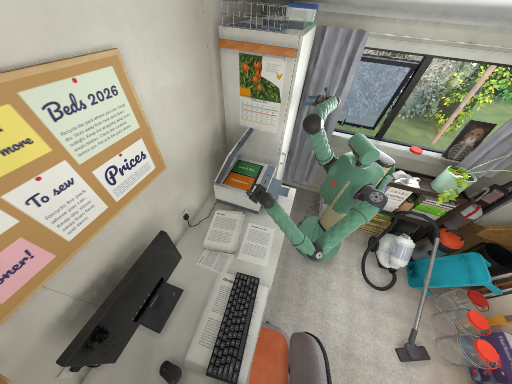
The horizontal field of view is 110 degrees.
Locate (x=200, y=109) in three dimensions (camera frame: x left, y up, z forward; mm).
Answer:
(346, 515, 1122)

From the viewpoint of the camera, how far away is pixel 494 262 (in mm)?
1642

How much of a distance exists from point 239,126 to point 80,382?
5.496 feet

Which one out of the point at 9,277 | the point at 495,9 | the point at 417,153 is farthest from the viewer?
the point at 417,153

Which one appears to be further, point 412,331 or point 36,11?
point 412,331

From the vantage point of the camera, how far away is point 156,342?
0.916 meters

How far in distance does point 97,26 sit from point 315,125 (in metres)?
0.943

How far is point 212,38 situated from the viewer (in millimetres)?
1043

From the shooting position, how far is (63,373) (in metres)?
0.718

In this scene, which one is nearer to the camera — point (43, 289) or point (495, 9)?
point (43, 289)

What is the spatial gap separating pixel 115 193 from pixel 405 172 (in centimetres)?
246.1

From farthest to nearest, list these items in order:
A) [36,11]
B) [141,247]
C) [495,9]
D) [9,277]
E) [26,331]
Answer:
[495,9]
[141,247]
[26,331]
[9,277]
[36,11]

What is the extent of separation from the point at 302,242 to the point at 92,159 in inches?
40.80

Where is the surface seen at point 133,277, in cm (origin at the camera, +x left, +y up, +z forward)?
(50.4, -35.2, 74.0)

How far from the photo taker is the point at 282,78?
111.4 cm

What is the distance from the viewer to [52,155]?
19.76 inches

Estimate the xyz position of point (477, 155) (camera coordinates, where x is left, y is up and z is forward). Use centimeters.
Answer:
(-202.7, 33.4, 164.5)

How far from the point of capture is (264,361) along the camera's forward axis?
42.90 inches

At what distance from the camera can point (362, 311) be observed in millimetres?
1750

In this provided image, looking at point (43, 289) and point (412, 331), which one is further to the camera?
point (412, 331)

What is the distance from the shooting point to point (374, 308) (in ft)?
5.817

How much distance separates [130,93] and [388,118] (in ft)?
7.199

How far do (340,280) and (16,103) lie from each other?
2.403m
